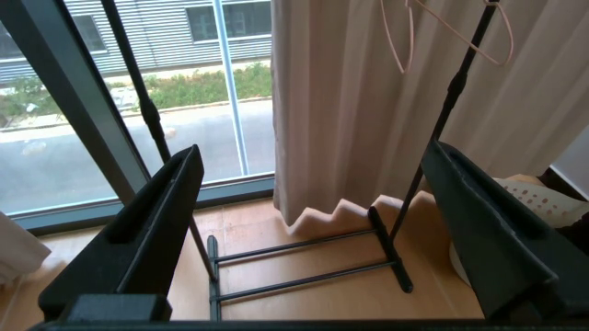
The estimated depth of the surface at (245,190) from the camera is 152 centimeters.
In camera coordinates, the surface at (398,180) has a depth of 139 centimeters.
distance from the surface at (201,314) to the surface at (363,136) is roughly 92 centimeters
